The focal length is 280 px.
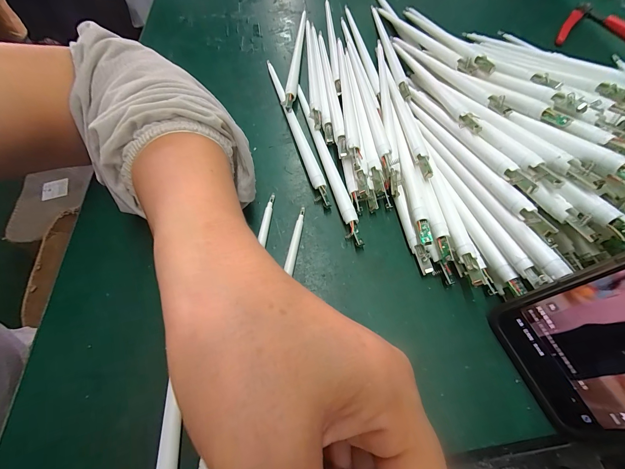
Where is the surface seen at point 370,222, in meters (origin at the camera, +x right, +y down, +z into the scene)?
(0.047, -0.010, 0.233)

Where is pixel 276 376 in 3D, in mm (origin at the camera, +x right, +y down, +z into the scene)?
(-10, 38, 76)

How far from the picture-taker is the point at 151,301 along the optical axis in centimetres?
20.1

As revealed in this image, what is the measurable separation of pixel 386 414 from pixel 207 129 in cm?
15.9

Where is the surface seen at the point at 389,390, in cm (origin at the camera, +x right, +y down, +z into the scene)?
(2.4, 4.8, 8.7)

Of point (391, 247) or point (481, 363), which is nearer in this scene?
point (481, 363)

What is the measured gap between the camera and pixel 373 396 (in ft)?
0.28

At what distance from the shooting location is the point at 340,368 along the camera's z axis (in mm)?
84

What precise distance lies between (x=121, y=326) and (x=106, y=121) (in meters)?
0.13

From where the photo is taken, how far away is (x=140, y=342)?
18.7cm

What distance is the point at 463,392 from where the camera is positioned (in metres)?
0.18

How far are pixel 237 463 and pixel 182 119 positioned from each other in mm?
155

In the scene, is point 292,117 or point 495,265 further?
point 292,117

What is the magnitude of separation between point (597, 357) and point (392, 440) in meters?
0.14

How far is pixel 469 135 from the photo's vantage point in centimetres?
22.3

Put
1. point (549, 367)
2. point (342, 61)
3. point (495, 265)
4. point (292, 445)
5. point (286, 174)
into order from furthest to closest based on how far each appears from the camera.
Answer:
point (342, 61) > point (286, 174) > point (495, 265) > point (549, 367) > point (292, 445)

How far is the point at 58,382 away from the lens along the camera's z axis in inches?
6.77

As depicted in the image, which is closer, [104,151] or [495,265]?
[104,151]

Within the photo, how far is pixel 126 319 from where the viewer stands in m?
0.19

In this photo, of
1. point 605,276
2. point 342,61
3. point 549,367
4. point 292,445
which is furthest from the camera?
point 342,61

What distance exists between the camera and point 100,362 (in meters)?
0.18

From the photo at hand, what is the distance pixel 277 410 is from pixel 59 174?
52.20 inches

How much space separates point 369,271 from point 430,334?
58 mm
